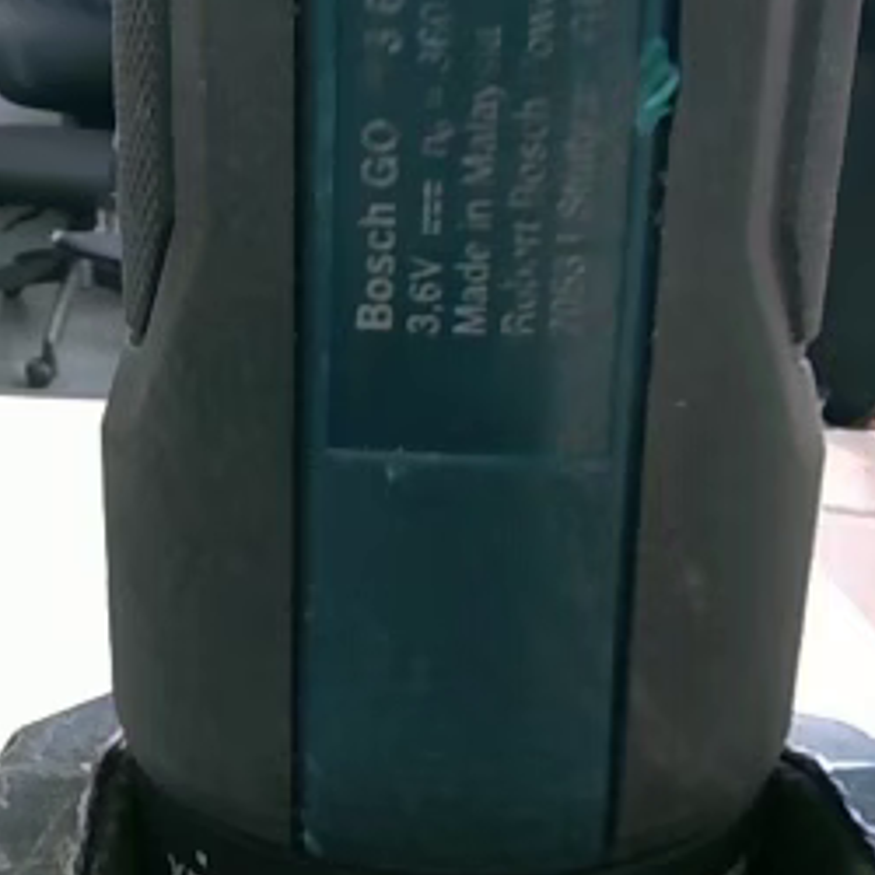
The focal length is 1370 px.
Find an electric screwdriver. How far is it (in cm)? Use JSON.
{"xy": [484, 22], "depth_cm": 5.8}
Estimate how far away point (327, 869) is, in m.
0.068
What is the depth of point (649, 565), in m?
0.064
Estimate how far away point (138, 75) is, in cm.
6.5
